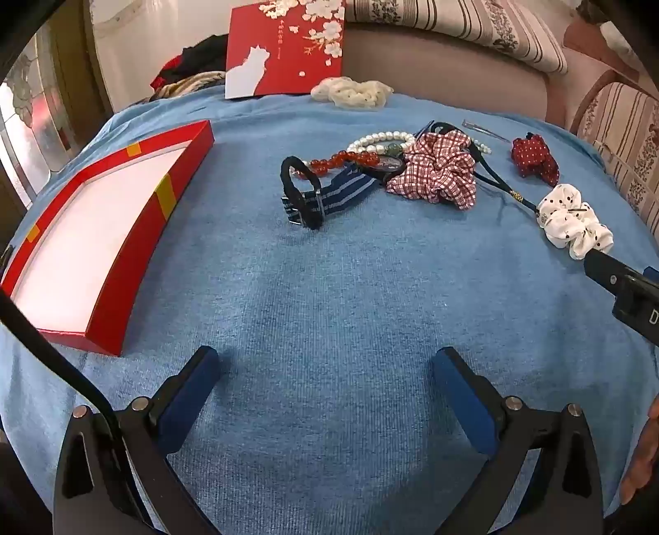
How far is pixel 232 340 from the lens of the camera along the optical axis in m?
0.12

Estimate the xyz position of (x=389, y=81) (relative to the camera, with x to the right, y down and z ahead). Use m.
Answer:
(0.136, -0.433, 0.431)

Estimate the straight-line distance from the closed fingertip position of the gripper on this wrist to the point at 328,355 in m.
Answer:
0.01

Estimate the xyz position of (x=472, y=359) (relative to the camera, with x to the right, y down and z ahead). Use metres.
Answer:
(0.080, 0.047, 0.119)

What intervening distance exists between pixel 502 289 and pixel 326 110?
31.5cm

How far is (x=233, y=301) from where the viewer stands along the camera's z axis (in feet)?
0.44

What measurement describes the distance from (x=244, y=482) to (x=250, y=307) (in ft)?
0.30

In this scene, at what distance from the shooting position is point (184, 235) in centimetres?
16.5

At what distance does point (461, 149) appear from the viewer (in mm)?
181

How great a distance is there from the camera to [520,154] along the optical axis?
224 mm

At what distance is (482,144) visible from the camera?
0.26 m

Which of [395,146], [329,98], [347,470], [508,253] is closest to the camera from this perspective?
[347,470]

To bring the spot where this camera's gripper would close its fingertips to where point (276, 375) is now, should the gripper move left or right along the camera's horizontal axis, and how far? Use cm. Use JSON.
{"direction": "left", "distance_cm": 2.4}

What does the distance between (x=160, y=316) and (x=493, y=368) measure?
0.643ft

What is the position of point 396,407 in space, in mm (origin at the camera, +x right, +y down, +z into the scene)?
(32, 62, 105)

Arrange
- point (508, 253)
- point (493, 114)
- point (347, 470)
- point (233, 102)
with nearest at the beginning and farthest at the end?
point (347, 470), point (508, 253), point (233, 102), point (493, 114)

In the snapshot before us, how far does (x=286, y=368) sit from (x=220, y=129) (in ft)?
1.04

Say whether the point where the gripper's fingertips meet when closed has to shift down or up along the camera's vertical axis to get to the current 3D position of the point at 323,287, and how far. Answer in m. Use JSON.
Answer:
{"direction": "up", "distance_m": 0.028}

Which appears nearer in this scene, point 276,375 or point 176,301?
point 276,375

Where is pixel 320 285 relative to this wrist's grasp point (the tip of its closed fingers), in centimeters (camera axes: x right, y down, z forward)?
(-0.4, -2.9, 1.3)

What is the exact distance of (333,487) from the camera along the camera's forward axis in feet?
0.27

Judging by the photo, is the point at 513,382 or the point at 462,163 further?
the point at 462,163

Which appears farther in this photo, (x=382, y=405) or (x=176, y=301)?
(x=176, y=301)

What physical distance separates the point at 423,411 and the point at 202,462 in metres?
0.11

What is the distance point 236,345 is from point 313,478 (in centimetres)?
7.5

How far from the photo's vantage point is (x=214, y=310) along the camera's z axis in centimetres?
13.0

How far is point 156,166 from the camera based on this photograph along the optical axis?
220mm
